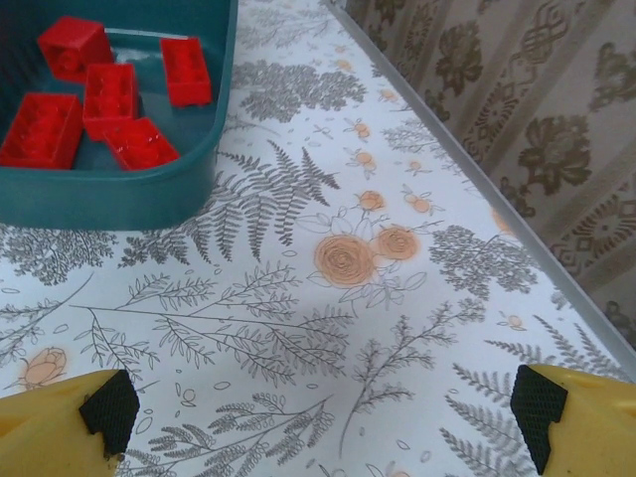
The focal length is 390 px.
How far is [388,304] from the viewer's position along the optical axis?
242mm

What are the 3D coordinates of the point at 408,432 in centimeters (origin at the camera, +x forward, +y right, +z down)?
(20.2, 4.6, 10.2)

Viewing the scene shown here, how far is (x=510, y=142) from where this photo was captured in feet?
1.168

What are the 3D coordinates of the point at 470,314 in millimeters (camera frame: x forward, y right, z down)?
(247, 96, 49)

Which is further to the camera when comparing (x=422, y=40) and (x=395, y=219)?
(x=422, y=40)

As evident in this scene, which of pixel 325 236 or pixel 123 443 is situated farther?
pixel 325 236

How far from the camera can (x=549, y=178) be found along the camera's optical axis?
0.329m

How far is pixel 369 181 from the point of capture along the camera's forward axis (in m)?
0.300

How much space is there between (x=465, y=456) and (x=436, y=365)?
0.156 ft

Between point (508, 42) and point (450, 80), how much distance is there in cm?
7.9

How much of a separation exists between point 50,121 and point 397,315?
260 mm

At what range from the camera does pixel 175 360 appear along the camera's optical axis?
0.673 ft

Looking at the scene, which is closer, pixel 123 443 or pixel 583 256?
pixel 123 443

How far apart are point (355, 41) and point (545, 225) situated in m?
0.268

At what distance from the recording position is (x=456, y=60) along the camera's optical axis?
0.388 m

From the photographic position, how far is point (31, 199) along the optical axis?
0.636 feet

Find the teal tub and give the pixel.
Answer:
[109, 194]

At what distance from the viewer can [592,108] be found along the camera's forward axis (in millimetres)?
281
